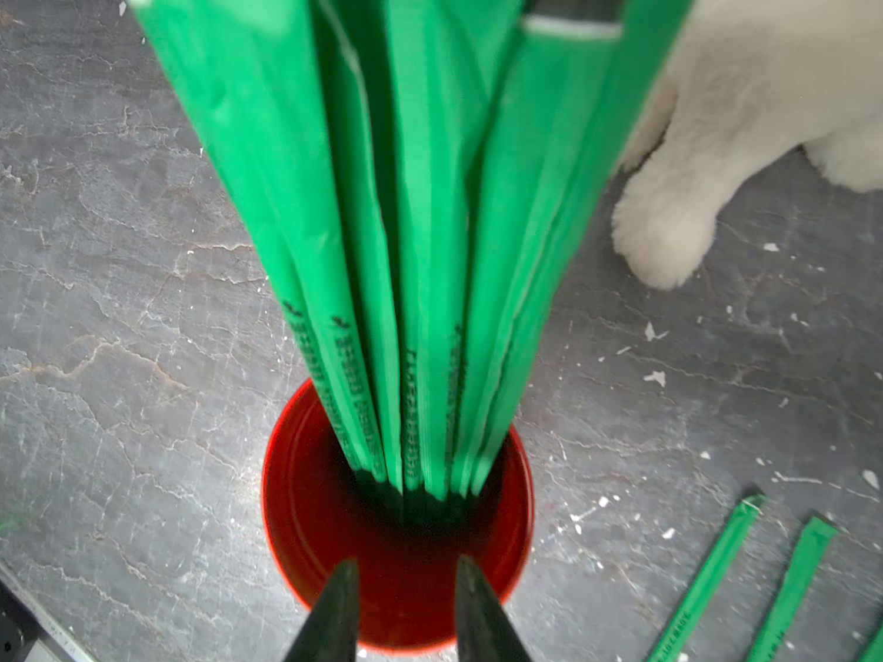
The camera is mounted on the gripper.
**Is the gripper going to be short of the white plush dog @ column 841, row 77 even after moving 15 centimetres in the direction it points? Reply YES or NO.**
NO

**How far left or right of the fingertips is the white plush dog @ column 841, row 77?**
Right by 14.2 centimetres

